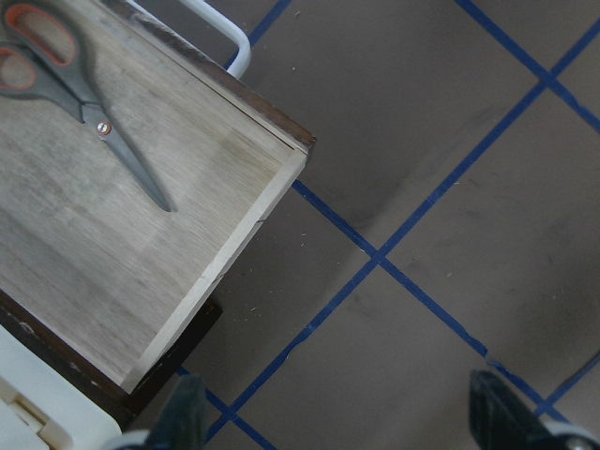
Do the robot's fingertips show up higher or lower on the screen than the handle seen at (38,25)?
lower
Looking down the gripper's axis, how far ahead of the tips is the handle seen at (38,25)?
about 19.6 cm
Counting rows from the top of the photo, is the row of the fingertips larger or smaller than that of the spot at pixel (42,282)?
larger
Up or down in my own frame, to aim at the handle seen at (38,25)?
up
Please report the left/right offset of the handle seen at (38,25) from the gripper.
left: 21.9 cm
